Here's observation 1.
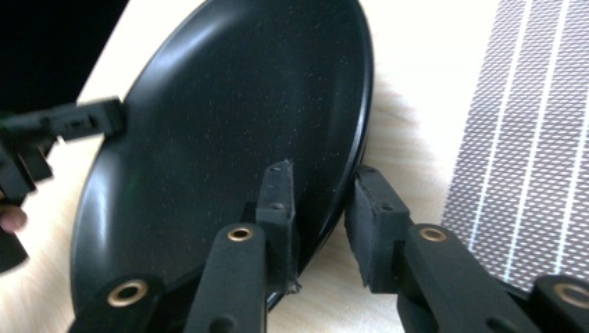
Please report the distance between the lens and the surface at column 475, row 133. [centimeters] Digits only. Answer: 13.0
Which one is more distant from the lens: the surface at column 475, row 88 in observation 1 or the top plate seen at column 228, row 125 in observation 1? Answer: top plate seen at column 228, row 125 in observation 1
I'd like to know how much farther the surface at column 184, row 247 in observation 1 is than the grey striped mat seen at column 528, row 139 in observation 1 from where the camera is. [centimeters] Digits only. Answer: 5.5
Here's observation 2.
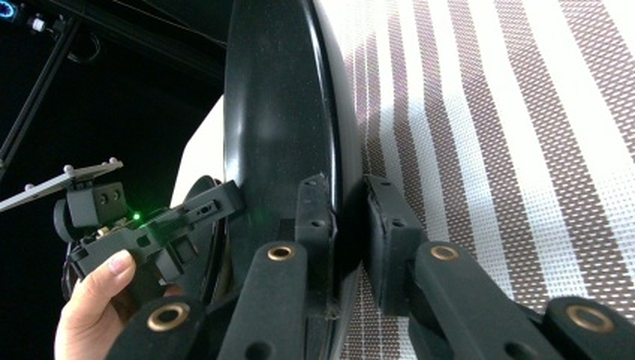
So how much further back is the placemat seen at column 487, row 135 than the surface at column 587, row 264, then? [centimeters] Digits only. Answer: 4.2
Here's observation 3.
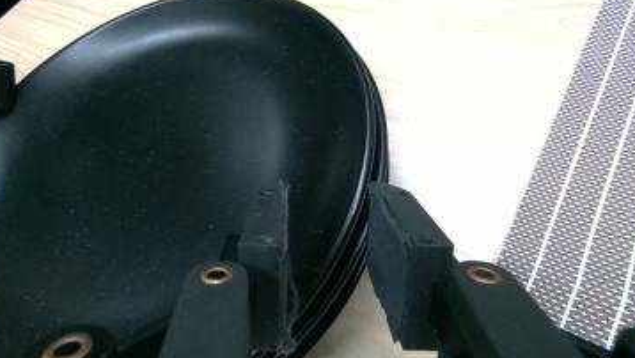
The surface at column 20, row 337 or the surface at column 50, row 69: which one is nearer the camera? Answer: surface at column 20, row 337
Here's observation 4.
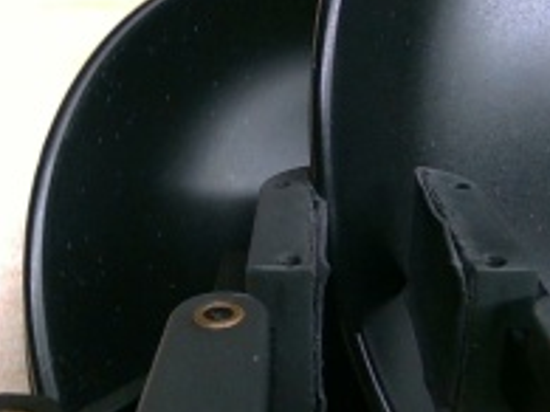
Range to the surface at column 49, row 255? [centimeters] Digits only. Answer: 11.6
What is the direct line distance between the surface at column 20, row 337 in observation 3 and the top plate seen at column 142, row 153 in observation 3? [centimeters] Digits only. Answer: 9.8
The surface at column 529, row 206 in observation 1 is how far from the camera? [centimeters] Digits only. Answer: 11.1
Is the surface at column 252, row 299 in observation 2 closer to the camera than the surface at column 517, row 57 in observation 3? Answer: yep
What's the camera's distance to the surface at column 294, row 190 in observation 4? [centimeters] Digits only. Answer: 9.7
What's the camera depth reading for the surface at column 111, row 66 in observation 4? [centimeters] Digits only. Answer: 13.8
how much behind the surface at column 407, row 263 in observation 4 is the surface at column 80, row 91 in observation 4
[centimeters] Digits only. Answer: 2.0
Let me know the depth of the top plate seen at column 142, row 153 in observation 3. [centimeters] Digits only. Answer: 19.5
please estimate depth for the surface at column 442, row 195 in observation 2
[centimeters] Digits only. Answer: 15.8
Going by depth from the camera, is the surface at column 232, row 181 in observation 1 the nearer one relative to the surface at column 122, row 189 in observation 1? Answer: yep
